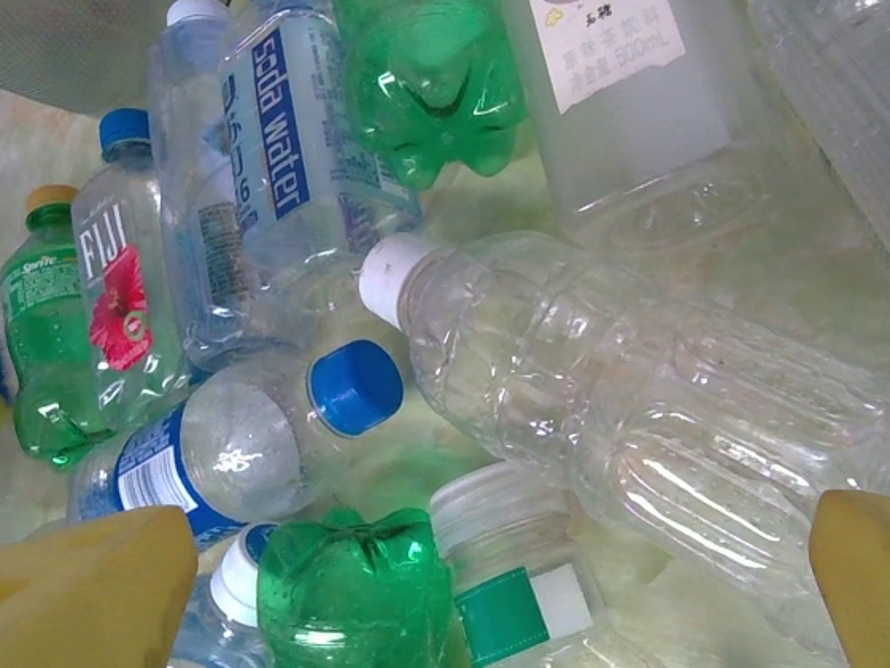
1. Would the red-flower labelled bottle near (118, 285) have to shift right in the image to move horizontally toward the large green bottle near (429, 48)?
yes
2. To move the red-flower labelled bottle near (118, 285) onto the spot of the large green bottle near (429, 48) by the shortest path, which way does it go in the image, right or left?
right
3. Is 'go left' good advice for getting the gripper to the blue-capped bottle near (248, 436), judging by the camera view?
yes
4. To get the blue-capped bottle near (248, 436) out of the picture by the longest sideways route, do I slide it left or right?
right
5. If y counts upward from the bottom of the image, does max(y of the red-flower labelled bottle near (118, 285), y of the large green bottle near (429, 48)) equal the y of the red-flower labelled bottle near (118, 285)?
no
